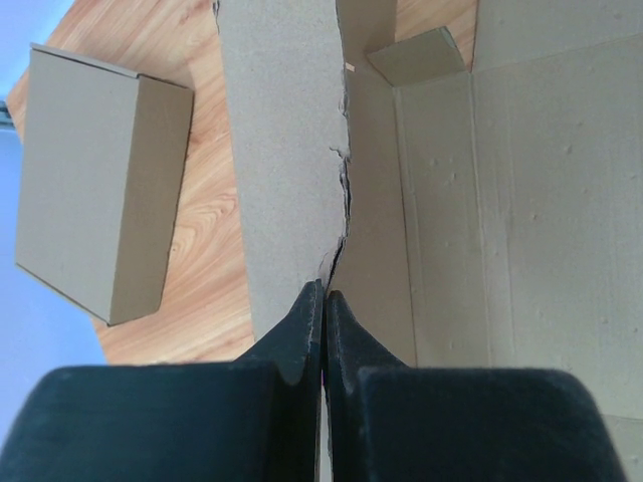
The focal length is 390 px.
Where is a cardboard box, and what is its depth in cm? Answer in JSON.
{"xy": [108, 126], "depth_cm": 37.7}
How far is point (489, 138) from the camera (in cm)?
28.4
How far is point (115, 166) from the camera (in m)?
0.380
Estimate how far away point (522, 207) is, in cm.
27.9
